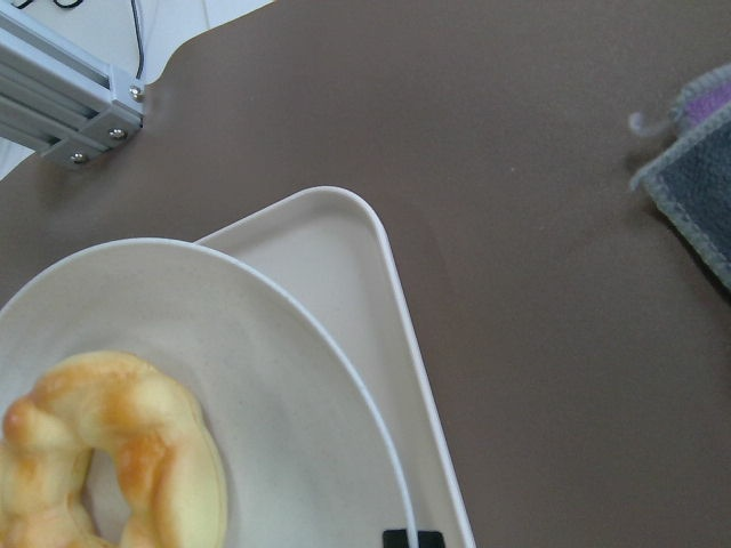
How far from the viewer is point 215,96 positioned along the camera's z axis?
0.296m

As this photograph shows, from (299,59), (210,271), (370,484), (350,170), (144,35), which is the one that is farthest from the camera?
(144,35)

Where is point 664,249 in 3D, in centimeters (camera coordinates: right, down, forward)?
(10.4, -0.8, 18.4)

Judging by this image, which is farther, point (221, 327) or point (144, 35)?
point (144, 35)

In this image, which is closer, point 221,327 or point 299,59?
point 221,327

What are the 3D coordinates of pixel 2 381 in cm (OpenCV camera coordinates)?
(-15.9, 4.8, 23.0)

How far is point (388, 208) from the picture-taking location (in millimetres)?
235

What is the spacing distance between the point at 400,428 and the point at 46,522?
14.2 cm

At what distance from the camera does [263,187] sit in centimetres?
26.8

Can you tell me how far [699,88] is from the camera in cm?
17.9

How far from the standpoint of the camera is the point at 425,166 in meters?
0.231

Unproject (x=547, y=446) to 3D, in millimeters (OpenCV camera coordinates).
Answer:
(64, 62, 187)

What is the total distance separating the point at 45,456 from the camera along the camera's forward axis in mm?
204

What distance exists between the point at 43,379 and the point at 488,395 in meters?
0.169

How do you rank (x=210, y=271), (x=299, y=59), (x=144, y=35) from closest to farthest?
(x=210, y=271) < (x=299, y=59) < (x=144, y=35)

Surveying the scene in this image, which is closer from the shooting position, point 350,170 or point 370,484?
point 370,484

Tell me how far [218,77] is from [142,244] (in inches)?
5.44

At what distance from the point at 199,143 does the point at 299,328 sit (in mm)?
155

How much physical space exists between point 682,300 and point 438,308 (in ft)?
0.283

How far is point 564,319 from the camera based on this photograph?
194 millimetres

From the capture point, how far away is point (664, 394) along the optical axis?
17.5cm

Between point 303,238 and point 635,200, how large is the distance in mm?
141

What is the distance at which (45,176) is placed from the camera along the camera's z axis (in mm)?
350
